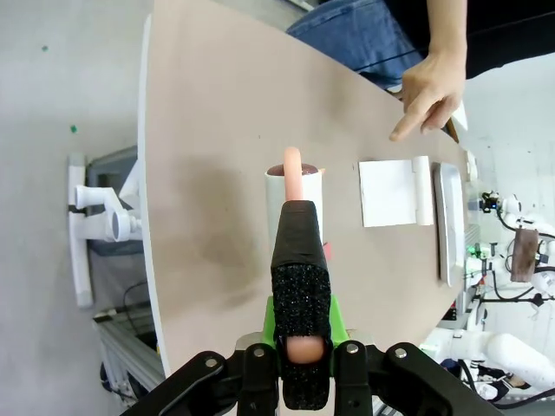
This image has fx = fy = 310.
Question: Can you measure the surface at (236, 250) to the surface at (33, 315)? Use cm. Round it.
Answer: Somewhere around 91 centimetres.

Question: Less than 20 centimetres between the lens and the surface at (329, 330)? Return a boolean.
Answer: true

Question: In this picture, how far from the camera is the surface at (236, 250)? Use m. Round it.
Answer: Its depth is about 0.29 metres.

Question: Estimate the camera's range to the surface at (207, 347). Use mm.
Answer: 261 millimetres or so.

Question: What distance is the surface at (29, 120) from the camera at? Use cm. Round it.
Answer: Around 77 centimetres.

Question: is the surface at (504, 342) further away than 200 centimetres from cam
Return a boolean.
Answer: false

